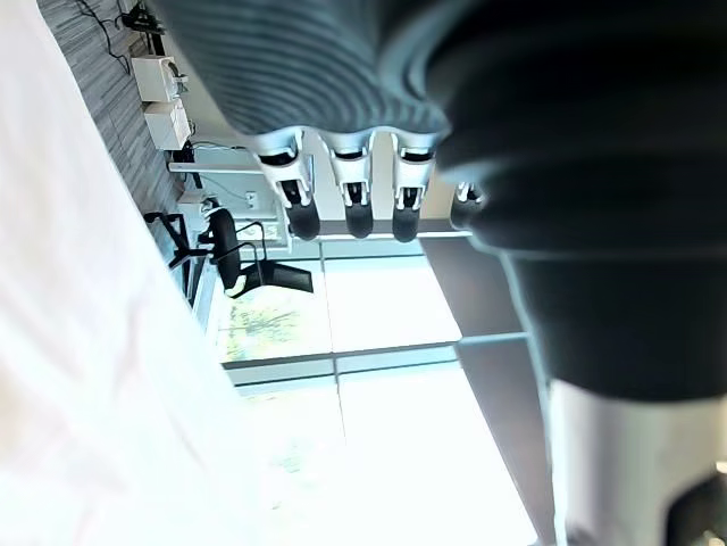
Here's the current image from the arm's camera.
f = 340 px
How much farther away does point (94, 453) sit than point (573, 297)? Reply in plain English.
Point (94, 453) sits deeper in the scene than point (573, 297), by 176 millimetres.

the camera and point (634, 135) less than 33 millimetres apart? Return a boolean.
False

Compared with point (579, 505), is point (350, 163) closer to the camera? Return a boolean.
False

Compute the depth of point (353, 105) in camera coordinates. Reply in plain English.
The distance from the camera to point (353, 105) is 76 millimetres.

the depth at point (670, 419)? Reply in plain English.
Point (670, 419) is at a depth of 61 millimetres.

distance point (670, 419) and point (350, 163)
Reply in plain English.
Point (670, 419) and point (350, 163) are 128 millimetres apart.

